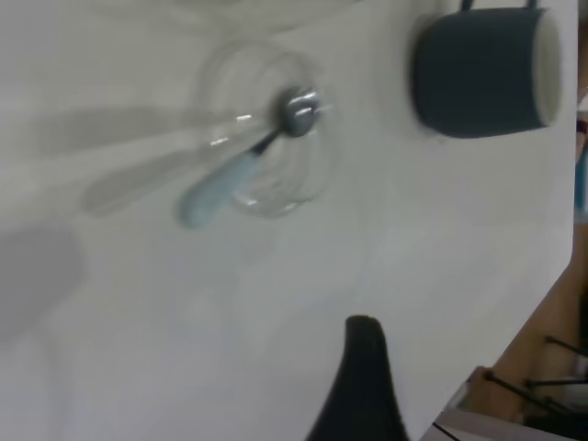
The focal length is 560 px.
- How far away from the viewer does point x=354, y=281 sit? Report lengths in cm.
= 38.0
- How far away from the viewer does point x=322, y=104 sit? Report lengths in cm.
= 33.6
- How far away from the viewer does point x=329, y=215 sit? Report lengths in cm.
= 35.0
